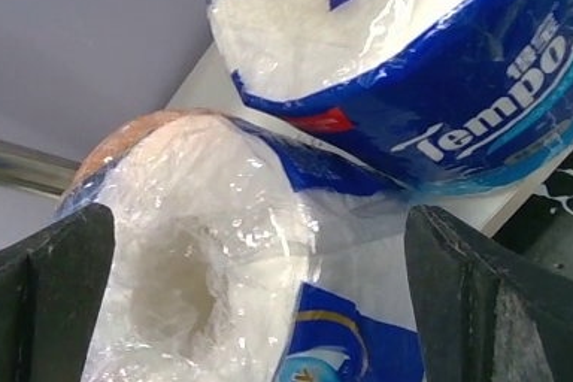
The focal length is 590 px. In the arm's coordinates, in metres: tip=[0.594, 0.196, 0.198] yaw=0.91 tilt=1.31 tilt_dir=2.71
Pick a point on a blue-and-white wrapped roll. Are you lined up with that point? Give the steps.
Blue-and-white wrapped roll: at (217, 326)
Where the gripper would land if it went straight down: (271, 219)
Offset right in the image ≈ -0.018 m
Offset up in the image ≈ -0.026 m
Image right, in the arm's axes = (cos(yaw), sin(yaw)) = (cos(0.91), sin(0.91)) = (0.614, 0.790)
Image up, in the arm's axes = (-sin(yaw), cos(yaw)) = (-0.790, 0.614)
Move = offset right * image right + offset up * image up = -0.018 * (0.614, 0.790) + (-0.026) * (-0.790, 0.614) = (0.009, -0.030) m
Target = tip + move = (0.594, 0.196) + (0.009, -0.030) = (0.603, 0.166) m
Length of the move = sqrt(0.009^2 + (-0.030)^2) = 0.031 m
Lined up (within 0.02 m)? 0.031 >= 0.02, so no
